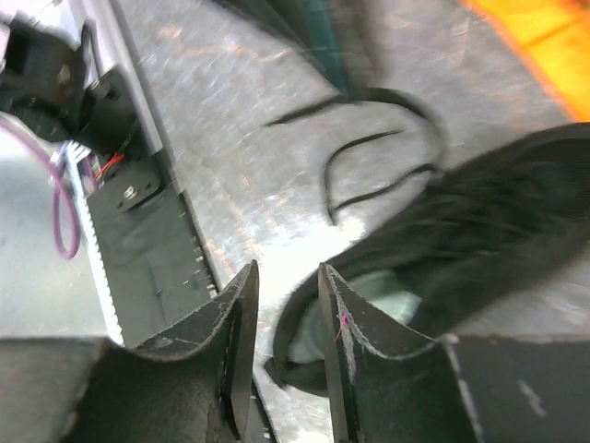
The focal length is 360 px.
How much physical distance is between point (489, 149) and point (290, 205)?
0.585 feet

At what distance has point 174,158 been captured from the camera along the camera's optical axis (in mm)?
406

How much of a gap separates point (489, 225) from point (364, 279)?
0.07 metres

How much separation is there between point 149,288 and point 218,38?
29.8 centimetres

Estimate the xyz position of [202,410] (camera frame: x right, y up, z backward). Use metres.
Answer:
(-0.015, -0.032, -0.060)

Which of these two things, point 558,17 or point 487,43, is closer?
point 558,17

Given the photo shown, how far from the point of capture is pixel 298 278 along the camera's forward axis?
1.071ft

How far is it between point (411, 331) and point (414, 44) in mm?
336

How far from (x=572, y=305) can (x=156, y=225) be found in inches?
14.85

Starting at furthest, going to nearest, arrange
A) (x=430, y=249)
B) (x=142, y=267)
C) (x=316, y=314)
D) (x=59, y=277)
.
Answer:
(x=59, y=277)
(x=142, y=267)
(x=316, y=314)
(x=430, y=249)

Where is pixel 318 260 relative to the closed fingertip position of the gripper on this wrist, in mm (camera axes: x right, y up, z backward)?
(25, -14, -175)

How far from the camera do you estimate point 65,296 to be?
40.8 cm

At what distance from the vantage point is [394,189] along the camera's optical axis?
0.32 metres

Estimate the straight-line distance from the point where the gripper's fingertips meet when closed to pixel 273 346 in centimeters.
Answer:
7.4

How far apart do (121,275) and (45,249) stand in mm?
129

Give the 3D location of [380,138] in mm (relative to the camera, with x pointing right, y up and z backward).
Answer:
(80, 77, -331)

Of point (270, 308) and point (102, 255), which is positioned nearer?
point (270, 308)

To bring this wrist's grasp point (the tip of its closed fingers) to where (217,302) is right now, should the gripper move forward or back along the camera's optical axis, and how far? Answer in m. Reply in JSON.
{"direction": "back", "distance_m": 0.047}

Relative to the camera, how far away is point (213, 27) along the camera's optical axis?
17.08 inches

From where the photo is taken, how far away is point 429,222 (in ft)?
0.69

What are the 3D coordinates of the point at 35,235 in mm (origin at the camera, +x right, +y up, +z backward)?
(-324, -17, -448)

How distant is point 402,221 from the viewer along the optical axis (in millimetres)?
233

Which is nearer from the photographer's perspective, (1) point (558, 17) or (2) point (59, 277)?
(1) point (558, 17)

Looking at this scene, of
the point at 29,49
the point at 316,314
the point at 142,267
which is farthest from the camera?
the point at 142,267

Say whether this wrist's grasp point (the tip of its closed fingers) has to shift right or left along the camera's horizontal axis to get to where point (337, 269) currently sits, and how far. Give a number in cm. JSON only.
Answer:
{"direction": "right", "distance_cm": 2.9}

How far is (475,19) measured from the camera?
0.33 metres

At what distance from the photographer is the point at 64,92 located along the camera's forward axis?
1.049 ft
